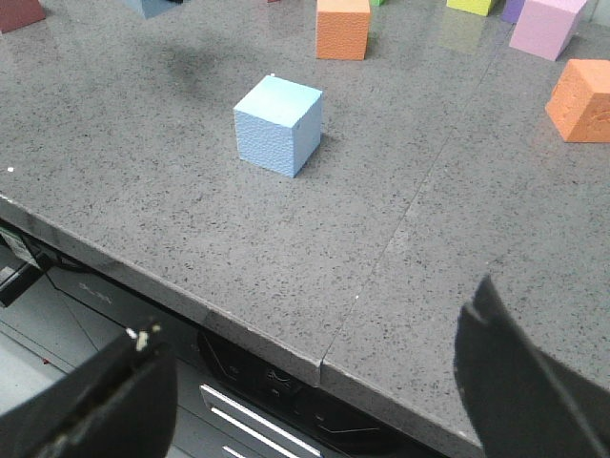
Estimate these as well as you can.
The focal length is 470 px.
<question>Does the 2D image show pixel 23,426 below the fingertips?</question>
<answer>yes</answer>
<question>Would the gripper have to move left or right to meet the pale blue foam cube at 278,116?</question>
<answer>left</answer>
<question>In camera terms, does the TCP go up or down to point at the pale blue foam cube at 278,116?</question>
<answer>up</answer>
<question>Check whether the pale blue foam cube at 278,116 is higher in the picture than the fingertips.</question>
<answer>yes</answer>
